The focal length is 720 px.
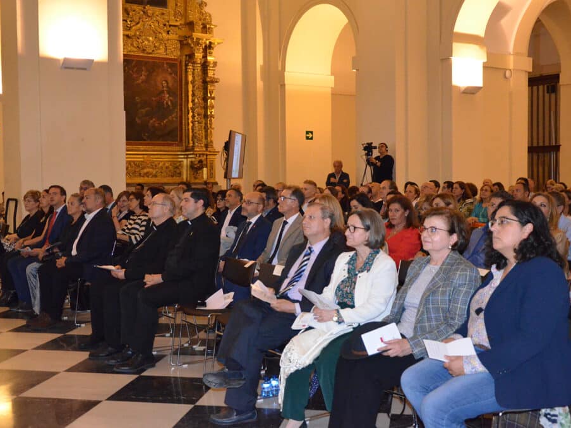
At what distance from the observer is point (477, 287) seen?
11.9 feet

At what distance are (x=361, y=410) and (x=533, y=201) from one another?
2.77 m

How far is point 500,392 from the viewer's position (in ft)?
10.2

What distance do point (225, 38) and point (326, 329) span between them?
1252 cm

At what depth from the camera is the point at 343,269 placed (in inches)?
170

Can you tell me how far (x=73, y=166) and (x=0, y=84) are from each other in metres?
5.00

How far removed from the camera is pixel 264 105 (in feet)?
51.2

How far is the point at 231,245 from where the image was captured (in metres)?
7.18

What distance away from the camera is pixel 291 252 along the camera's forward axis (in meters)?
5.00

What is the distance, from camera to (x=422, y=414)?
324 centimetres

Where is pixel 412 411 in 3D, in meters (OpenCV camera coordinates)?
(0.72, 1.11, 4.04)

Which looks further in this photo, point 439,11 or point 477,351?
point 439,11

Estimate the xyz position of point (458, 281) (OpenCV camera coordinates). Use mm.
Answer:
(879, 346, 3658)

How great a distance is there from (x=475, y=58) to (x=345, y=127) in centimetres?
781

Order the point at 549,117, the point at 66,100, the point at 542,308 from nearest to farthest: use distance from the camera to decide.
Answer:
the point at 542,308
the point at 66,100
the point at 549,117

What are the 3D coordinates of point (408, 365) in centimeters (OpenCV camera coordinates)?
(64, 79, 376)

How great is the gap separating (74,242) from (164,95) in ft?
27.7

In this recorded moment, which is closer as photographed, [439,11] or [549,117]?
[439,11]

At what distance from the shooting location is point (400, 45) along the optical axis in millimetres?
12499

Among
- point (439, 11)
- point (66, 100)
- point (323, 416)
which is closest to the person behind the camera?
point (323, 416)

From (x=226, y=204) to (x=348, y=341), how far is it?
17.8ft

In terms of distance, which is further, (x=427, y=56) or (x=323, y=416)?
(x=427, y=56)

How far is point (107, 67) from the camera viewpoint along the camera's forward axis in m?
10.8
